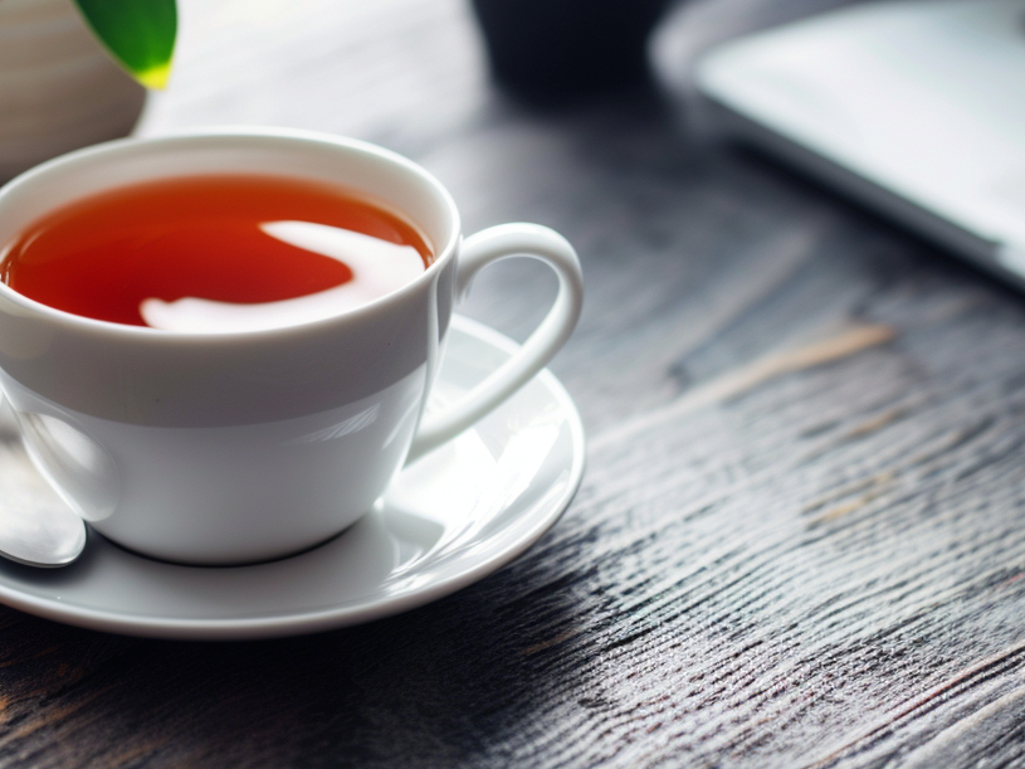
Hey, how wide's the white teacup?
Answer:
3.4 inches
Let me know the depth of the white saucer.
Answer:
14.2 inches
